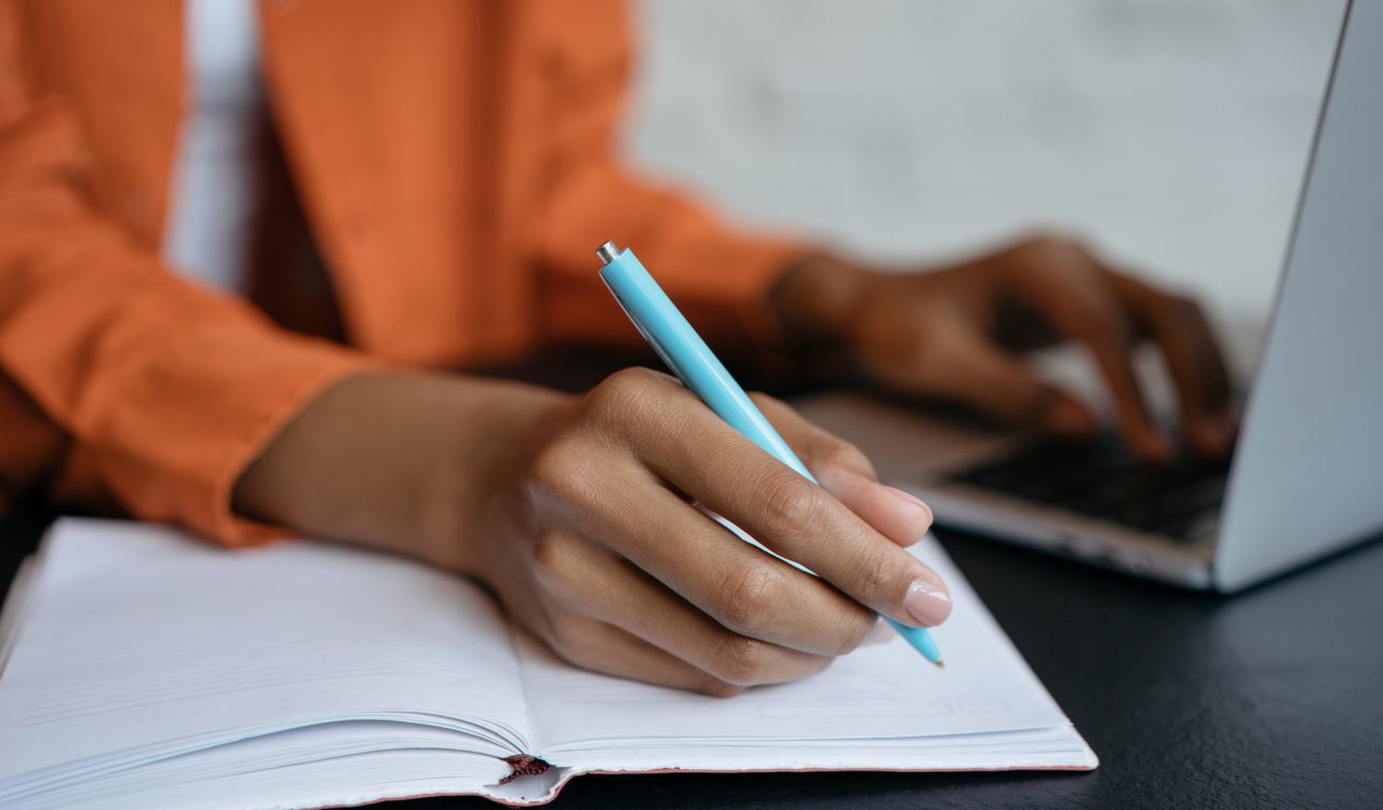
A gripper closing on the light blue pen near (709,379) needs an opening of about 0.9 centimeters.
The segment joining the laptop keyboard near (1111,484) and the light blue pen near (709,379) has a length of 21.9 centimeters.
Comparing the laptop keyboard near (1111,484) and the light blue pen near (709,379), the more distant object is the laptop keyboard.
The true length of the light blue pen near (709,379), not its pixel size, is 14.5 centimeters.
